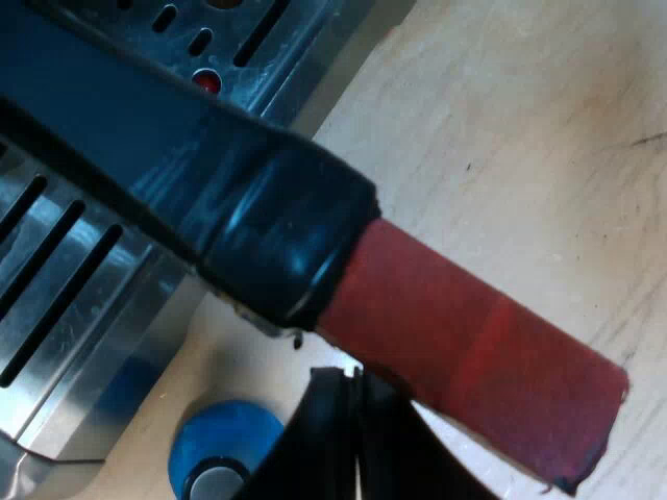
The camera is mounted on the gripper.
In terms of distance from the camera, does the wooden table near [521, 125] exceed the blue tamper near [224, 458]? yes
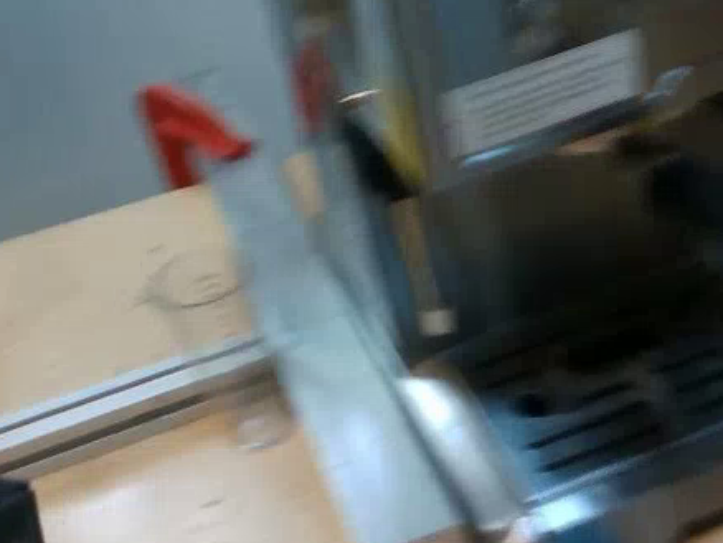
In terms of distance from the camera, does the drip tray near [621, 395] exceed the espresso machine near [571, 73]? yes
